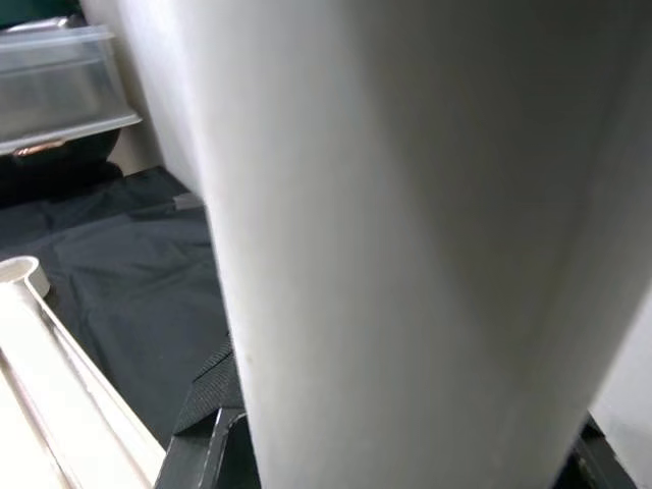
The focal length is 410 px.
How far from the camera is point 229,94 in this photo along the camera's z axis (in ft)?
0.14

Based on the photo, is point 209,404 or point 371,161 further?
point 209,404

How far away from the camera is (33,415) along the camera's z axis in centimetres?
28.5

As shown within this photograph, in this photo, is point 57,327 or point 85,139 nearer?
point 57,327

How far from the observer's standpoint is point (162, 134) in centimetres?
66.9

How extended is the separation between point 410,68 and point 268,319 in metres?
0.04

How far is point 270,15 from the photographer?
36 millimetres

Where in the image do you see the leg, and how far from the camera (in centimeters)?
(408, 224), 4.3 centimeters

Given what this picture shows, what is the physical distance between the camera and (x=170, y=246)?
0.51m

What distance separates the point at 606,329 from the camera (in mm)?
57

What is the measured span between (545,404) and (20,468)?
0.32m

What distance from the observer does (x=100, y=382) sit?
31.1 centimetres

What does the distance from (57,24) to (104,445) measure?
0.66 meters

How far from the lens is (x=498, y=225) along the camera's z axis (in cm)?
4.3

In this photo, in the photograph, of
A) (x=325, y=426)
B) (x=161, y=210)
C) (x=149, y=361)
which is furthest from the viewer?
(x=161, y=210)

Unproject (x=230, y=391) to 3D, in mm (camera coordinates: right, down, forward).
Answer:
(-16, 25, 69)

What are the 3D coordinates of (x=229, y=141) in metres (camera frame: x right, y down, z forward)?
(-0.010, -0.011, 0.044)

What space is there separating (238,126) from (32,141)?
0.74m
